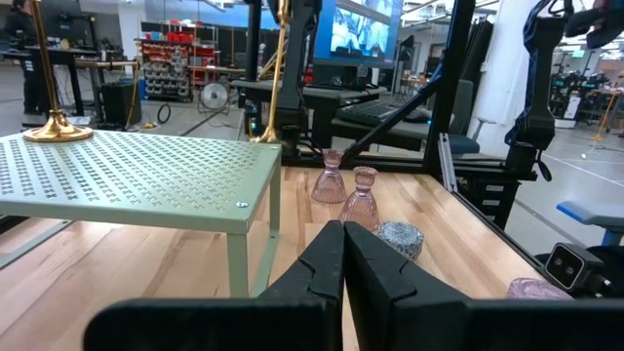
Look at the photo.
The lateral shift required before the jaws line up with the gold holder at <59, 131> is 0.31 metres to the left.
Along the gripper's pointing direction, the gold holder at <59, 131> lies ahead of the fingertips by 0.27 metres.
